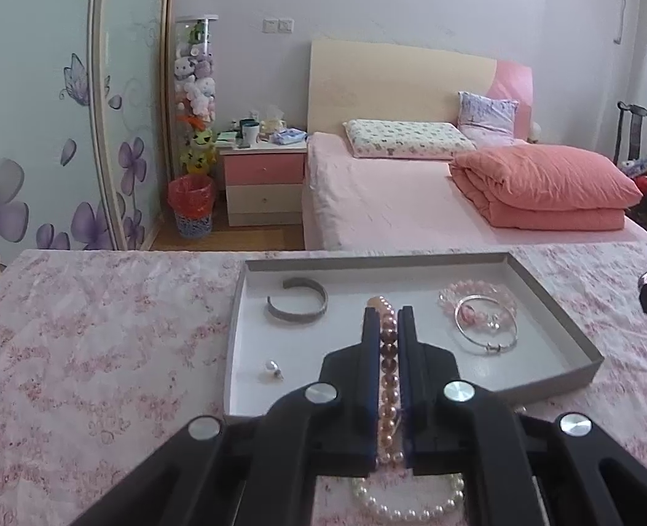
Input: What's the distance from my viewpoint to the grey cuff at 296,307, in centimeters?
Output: 39.9
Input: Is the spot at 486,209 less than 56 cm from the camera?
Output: No
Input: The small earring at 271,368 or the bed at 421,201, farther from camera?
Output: bed
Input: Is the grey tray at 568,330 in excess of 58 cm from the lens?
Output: No
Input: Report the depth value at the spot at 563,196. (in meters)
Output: 1.131
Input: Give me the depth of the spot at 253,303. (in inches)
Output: 15.8
